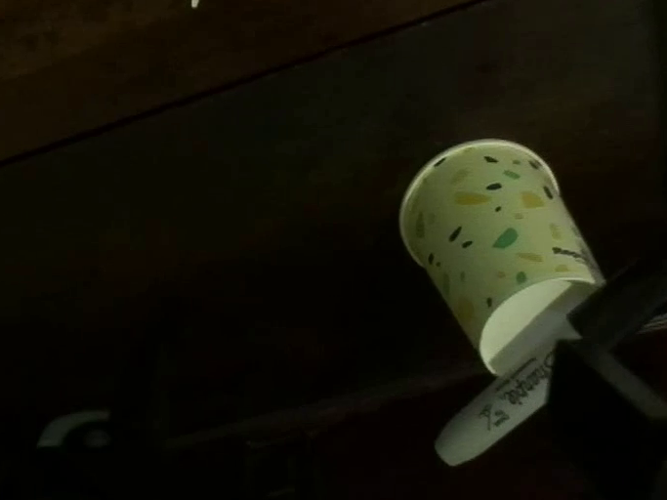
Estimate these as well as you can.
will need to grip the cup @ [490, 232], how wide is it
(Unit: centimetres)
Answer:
Around 7.2 cm across.
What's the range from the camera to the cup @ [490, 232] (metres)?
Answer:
Close to 0.327 m.
